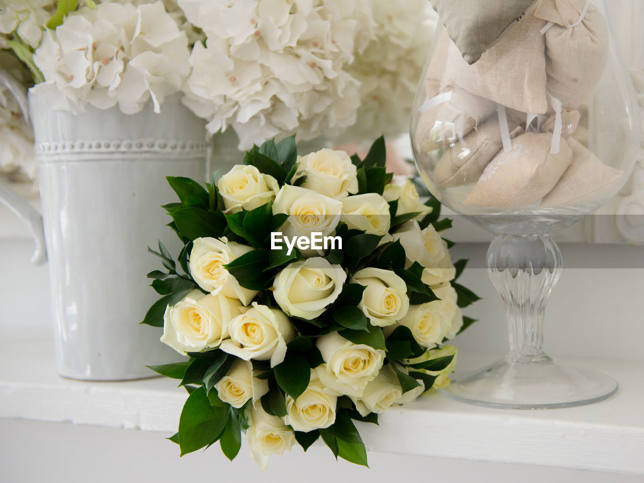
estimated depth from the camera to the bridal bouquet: 65.6 cm.
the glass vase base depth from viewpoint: 72.6 cm.
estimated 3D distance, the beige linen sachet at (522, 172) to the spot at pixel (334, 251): 15.7 cm.
